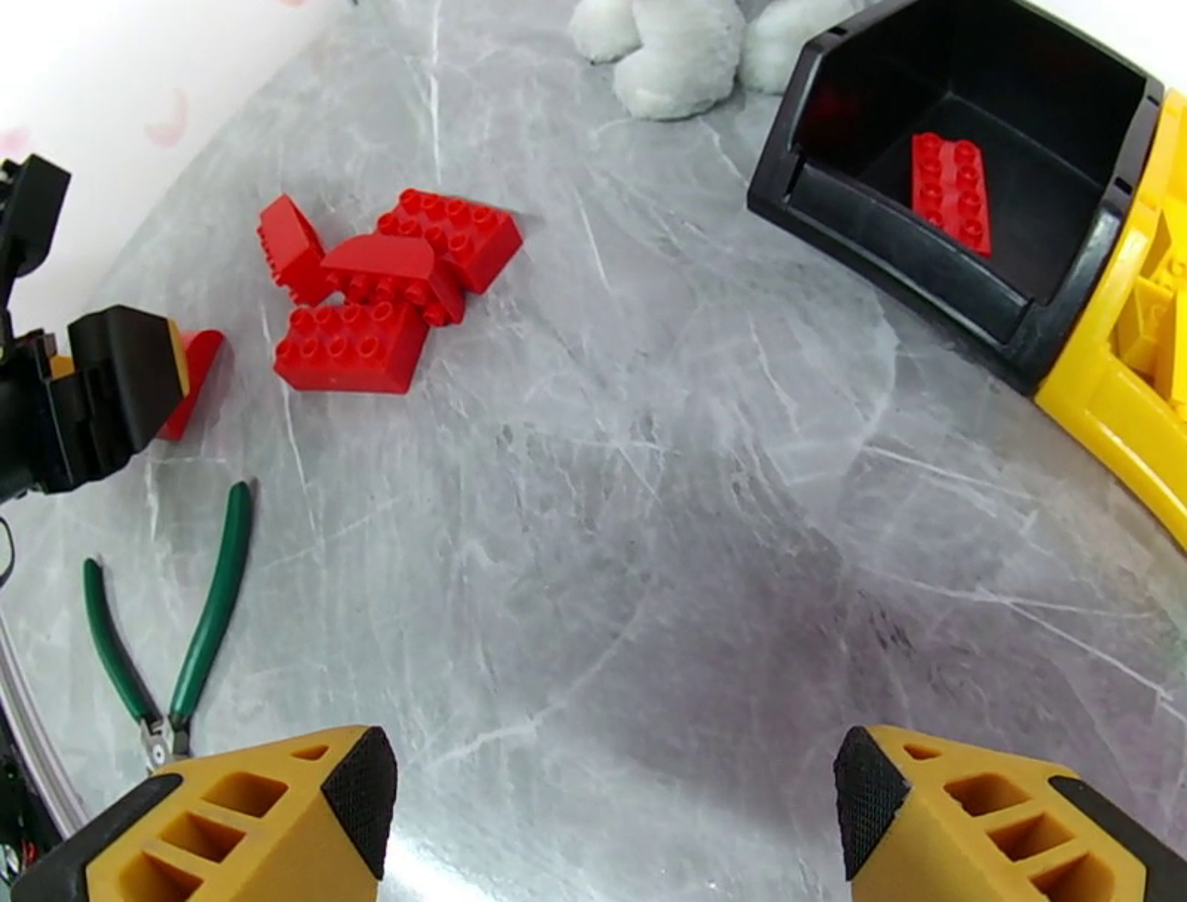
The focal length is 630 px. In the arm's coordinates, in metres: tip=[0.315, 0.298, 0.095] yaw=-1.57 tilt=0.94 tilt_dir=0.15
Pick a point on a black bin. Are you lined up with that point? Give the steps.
Black bin: pixel (890, 247)
Going straight down, the gripper lands at: (676, 751)
Offset right in the picture ≈ 0.081 m
Offset up in the picture ≈ 0.141 m
Picture right, in the arm's axes = (cos(yaw), sin(yaw)) = (cos(-1.57), sin(-1.57)) = (0.001, -1.000)
Picture up, in the arm's axes = (-sin(yaw), cos(yaw)) = (1.000, 0.001)
Move = offset right × picture right + offset up × picture up = 0.081 × (0.001, -1.000) + 0.141 × (1.000, 0.001) = (0.141, -0.081) m
Goal = tip + move = (0.315, 0.298) + (0.141, -0.081) = (0.456, 0.217) m
Distance to move = √(0.141² + (-0.081)²) = 0.163 m
Lined up (within 0.02 m)? 0.163 ≥ 0.02, so no
